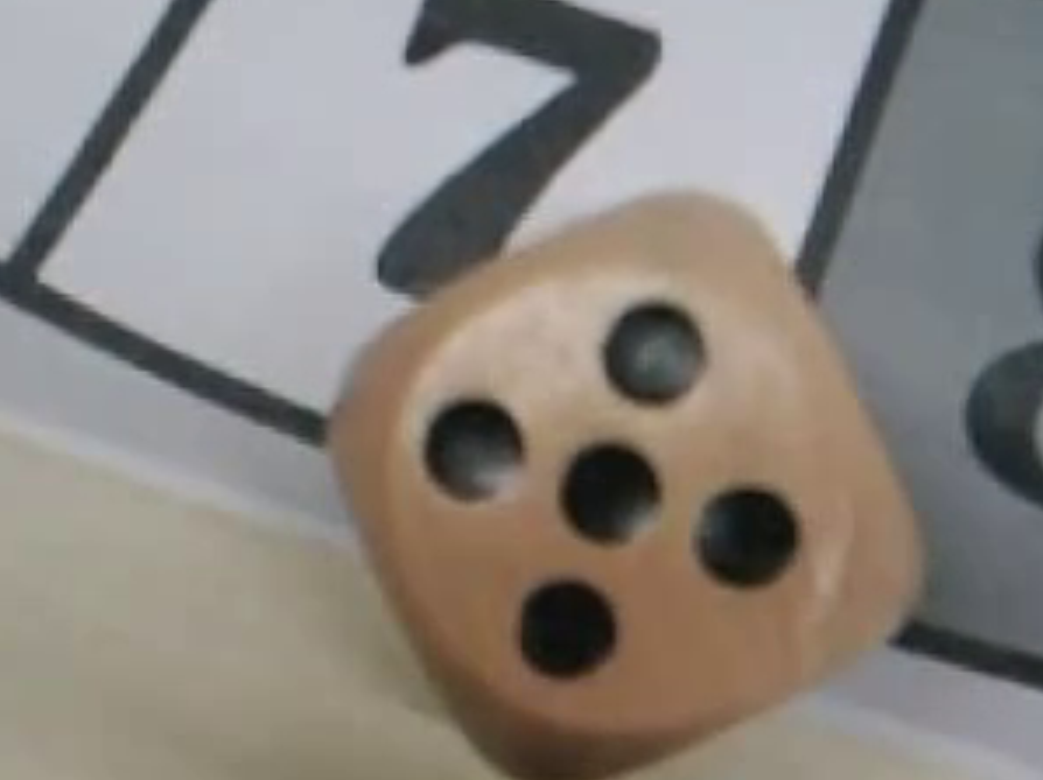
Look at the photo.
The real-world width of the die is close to 29 mm.
